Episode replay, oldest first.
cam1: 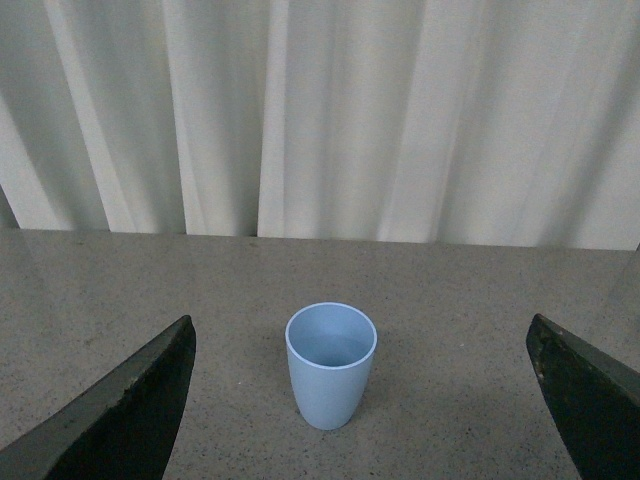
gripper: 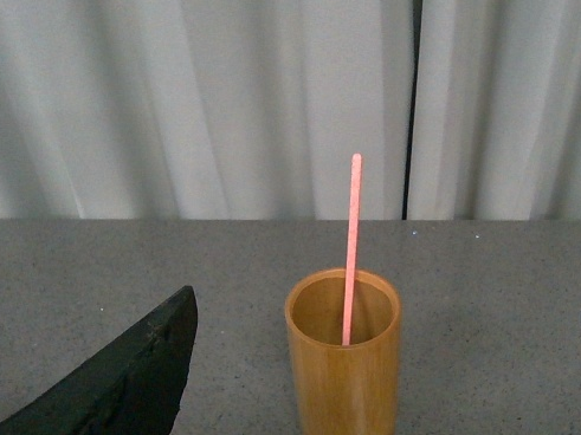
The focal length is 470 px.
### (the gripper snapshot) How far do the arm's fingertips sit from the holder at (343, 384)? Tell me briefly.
approx 22.9cm

